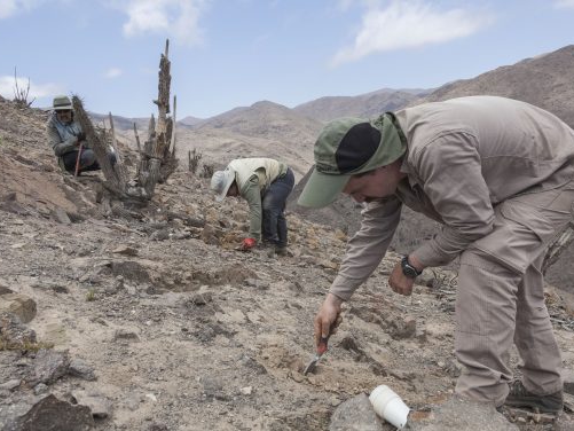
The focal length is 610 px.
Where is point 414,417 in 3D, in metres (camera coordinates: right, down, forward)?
(0.43, 0.68, 2.05)

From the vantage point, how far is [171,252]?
15.7 ft

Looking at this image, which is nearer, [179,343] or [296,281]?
[179,343]

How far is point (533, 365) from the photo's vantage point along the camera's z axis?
2.60 metres

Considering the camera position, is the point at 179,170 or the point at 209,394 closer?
the point at 209,394

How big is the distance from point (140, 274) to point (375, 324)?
1.59 m

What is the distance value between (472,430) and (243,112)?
62.1 metres

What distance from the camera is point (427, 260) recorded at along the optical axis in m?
2.32

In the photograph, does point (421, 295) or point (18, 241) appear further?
point (421, 295)

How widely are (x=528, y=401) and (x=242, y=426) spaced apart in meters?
1.27

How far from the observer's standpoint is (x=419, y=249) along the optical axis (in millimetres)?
2329

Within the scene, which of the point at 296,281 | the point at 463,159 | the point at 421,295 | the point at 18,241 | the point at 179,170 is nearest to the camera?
the point at 463,159

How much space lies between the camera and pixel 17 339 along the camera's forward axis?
2582 millimetres

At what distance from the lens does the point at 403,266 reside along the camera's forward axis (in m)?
2.36

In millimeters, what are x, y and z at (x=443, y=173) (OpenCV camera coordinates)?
(515, -137, 1998)

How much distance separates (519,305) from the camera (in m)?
2.54

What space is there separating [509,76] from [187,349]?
2059cm

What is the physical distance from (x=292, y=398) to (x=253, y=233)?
3.34 m

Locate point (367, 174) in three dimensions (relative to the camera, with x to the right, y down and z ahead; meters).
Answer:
(0.28, -0.14, 2.14)

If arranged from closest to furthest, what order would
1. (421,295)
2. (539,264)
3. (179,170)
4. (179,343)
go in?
(539,264) < (179,343) < (421,295) < (179,170)

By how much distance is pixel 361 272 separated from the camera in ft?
8.50

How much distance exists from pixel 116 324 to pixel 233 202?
6.54 meters

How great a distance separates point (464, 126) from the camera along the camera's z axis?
80.3 inches
